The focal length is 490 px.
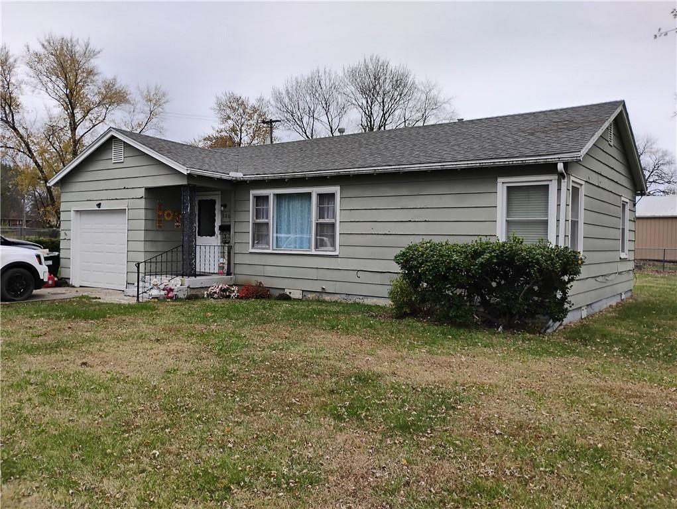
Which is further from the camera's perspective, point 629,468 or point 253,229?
point 253,229

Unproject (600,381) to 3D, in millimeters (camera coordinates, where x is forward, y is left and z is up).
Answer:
(5207, -2769, -1342)

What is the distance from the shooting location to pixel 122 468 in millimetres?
3168

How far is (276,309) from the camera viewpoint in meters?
9.34

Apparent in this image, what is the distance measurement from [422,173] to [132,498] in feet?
25.9

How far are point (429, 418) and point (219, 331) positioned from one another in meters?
4.12

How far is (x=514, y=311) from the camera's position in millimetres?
7539

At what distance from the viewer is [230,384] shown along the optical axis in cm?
486

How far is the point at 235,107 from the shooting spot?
35812mm

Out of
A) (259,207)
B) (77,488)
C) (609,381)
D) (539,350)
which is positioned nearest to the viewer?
(77,488)

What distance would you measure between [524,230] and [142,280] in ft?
28.0

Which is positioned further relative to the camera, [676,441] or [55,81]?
[55,81]

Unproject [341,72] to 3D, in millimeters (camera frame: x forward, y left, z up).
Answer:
(35125, -189, 12979)

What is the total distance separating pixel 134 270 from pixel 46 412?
335 inches

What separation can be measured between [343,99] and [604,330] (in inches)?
1175

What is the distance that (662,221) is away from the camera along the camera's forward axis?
91.3 ft

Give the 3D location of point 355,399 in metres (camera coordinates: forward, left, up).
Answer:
(4.50, -0.15, -1.32)

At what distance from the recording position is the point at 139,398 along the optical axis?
14.5 ft

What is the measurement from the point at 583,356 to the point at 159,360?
5.26 meters

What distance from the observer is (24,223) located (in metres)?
42.4

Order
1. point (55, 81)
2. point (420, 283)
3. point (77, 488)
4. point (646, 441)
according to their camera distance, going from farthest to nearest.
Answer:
1. point (55, 81)
2. point (420, 283)
3. point (646, 441)
4. point (77, 488)

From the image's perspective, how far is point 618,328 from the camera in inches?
333

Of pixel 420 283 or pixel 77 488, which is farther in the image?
pixel 420 283
